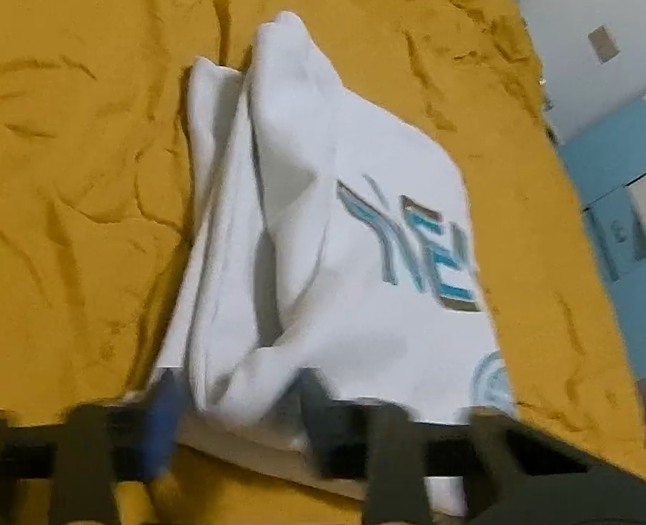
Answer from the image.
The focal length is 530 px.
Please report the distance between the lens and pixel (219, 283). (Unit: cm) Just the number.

18.3

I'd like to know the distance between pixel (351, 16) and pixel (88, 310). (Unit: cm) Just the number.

51.1

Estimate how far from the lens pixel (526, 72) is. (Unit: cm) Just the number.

143.2

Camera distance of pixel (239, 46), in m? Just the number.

0.335

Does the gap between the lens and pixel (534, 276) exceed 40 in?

nope

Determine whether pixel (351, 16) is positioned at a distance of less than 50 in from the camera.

yep

